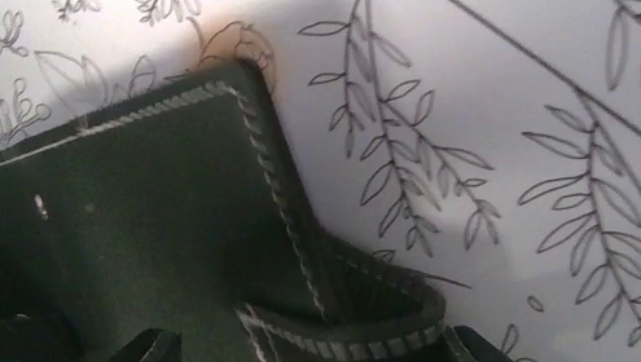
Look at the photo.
How much distance separates the camera from point (563,252)?
[A] 123 millimeters
[B] 84 millimeters
[C] 180 millimeters
[B]
How much distance separates the camera from point (613,71)?
[A] 71 millimeters
[B] 115 millimeters
[A]
How much distance separates the camera from point (56,100)?
[A] 275 millimeters
[B] 132 millimeters
[B]
How much distance separates the camera from point (277,17)?
[A] 93 millimeters
[B] 54 millimeters
[A]
How much distance separates the camera from point (591,149)?
[A] 160 millimeters
[B] 36 millimeters
[C] 76 millimeters
[D] 337 millimeters
[C]
How much distance separates the camera from point (499,201)?
[A] 86 millimeters
[B] 122 millimeters
[C] 60 millimeters
[A]
how far away is point (407,62) from the camera in this shot
[A] 213 millimeters
[B] 84 millimeters
[C] 338 millimeters
[D] 134 millimeters
[B]
